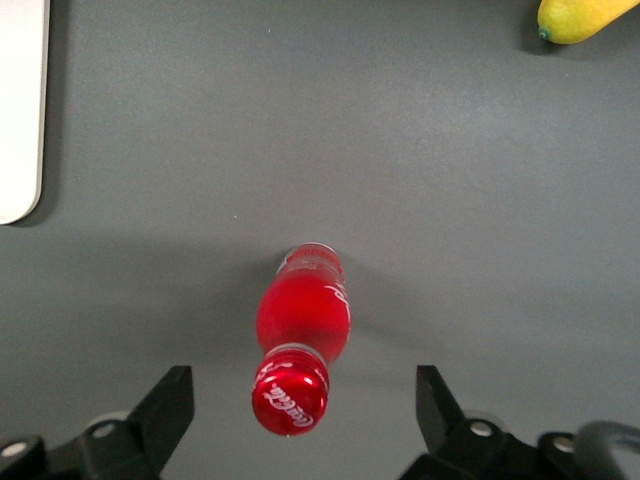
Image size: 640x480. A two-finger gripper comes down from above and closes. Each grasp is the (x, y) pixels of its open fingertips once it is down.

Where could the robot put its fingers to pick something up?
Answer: [[235, 356], [350, 371]]

